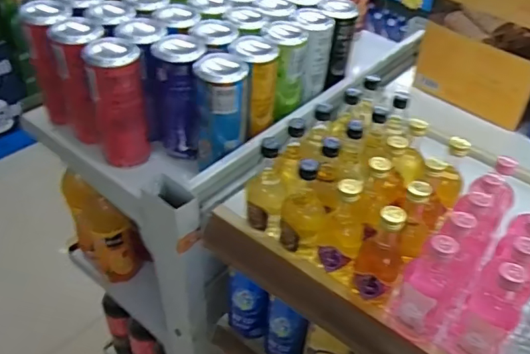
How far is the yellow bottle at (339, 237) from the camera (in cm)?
43.5
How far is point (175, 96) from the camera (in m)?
0.57
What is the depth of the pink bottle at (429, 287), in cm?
40.0
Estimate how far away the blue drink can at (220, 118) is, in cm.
58.3
